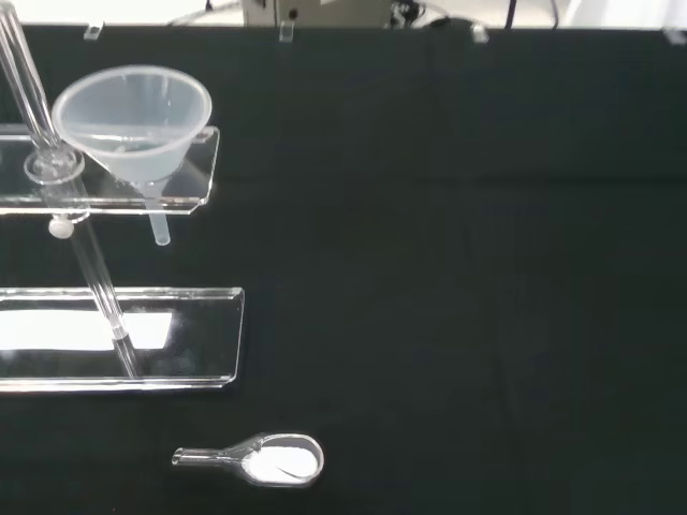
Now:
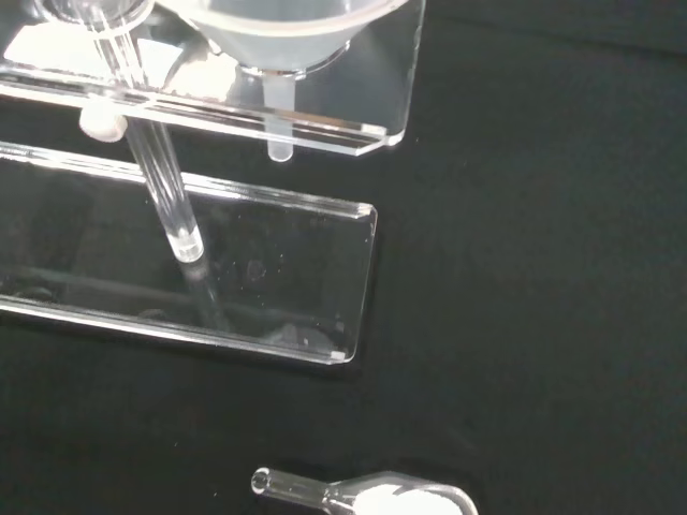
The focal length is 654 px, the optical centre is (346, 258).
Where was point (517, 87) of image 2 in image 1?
[331, 209]
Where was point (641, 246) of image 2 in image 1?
[417, 287]
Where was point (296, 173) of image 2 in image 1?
[189, 278]
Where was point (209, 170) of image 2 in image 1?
[129, 285]
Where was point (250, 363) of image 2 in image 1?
[166, 393]
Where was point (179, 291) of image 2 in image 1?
[114, 357]
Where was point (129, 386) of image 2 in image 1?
[84, 420]
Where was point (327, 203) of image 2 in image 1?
[211, 292]
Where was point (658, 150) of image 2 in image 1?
[423, 232]
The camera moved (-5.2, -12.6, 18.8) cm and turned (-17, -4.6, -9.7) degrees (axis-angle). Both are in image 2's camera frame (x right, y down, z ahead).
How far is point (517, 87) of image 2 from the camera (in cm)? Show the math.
In image 1: (331, 209)
Lens distortion: small
With the camera's turn undone = (331, 209) rotated by (17, 4.6, 9.7) degrees = (411, 6)
Shift in x = 411 - 517 = -106 px
Pixels from centre = 411 - 346 = 65 px
Depth = (focal length · move right - pixels from centre · move ahead) / shift = (654 · (-5.2) - 65 · 18.8) / (-106) = (-3400.8 - 1222) / (-106) = -4622.8 / (-106) = 43.6 cm
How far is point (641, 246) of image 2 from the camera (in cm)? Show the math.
In image 1: (417, 287)
Lens distortion: small
With the camera's turn undone = (417, 287) rotated by (17, 4.6, 9.7) degrees = (484, 106)
Shift in x = 484 - 641 = -157 px
Pixels from centre = 484 - 346 = 138 px
Depth = (focal length · move right - pixels from centre · move ahead) / shift = (654 · (-5.2) - 138 · 18.8) / (-157) = (-3400.8 - 2594.4) / (-157) = -5995.2 / (-157) = 38.2 cm
